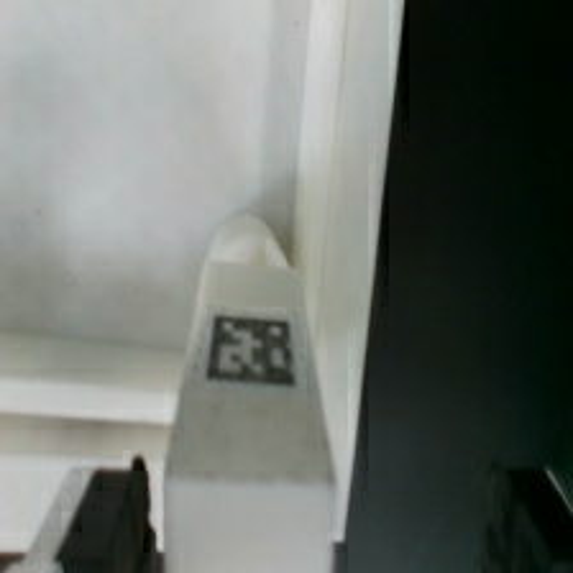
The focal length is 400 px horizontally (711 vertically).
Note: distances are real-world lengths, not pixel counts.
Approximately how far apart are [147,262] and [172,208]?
0.016 metres

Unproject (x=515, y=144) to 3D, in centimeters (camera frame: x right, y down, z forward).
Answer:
(10.8, -3.7, 19.6)

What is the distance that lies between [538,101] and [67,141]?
20.7 cm

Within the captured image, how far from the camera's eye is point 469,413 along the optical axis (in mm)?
212

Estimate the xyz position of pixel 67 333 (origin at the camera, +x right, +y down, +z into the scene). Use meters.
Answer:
(-0.086, 0.011, 0.157)

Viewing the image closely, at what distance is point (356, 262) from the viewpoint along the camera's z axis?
0.154 metres

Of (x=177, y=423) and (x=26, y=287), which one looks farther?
(x=26, y=287)

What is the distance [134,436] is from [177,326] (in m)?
0.032

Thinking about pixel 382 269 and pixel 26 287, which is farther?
pixel 382 269

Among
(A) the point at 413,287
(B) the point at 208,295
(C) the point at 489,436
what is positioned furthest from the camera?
(C) the point at 489,436

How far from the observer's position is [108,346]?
0.159 meters

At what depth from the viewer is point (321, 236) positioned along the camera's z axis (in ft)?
0.488

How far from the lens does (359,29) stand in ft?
0.468

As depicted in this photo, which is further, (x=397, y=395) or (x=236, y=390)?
(x=397, y=395)

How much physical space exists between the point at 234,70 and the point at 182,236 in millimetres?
42

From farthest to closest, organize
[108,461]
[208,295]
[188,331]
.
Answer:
[188,331]
[108,461]
[208,295]

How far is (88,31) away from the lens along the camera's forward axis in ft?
0.475

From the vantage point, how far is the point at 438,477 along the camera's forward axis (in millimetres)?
212

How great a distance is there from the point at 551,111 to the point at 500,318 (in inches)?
2.43

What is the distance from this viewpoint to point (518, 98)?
0.631ft

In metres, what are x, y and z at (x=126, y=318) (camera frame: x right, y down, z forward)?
(-0.065, 0.008, 0.161)

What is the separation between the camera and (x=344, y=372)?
0.159 meters

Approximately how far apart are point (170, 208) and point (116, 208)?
2.0 cm
